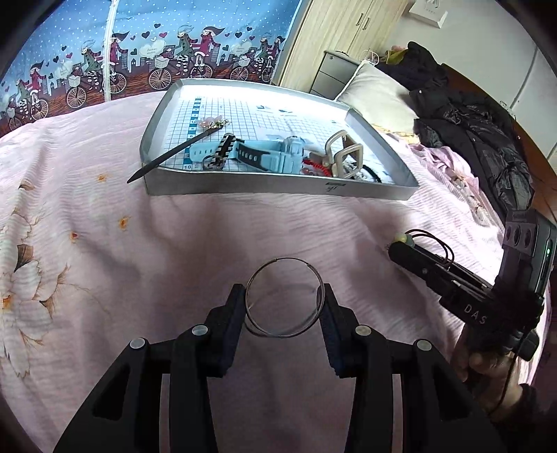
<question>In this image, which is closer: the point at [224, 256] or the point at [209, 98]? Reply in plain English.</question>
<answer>Looks like the point at [224, 256].</answer>
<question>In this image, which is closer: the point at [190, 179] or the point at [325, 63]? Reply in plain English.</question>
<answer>Looks like the point at [190, 179].</answer>
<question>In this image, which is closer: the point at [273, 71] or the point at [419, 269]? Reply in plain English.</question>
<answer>Looks like the point at [419, 269].</answer>
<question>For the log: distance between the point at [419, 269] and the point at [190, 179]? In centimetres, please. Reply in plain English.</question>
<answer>roughly 20.4 cm</answer>
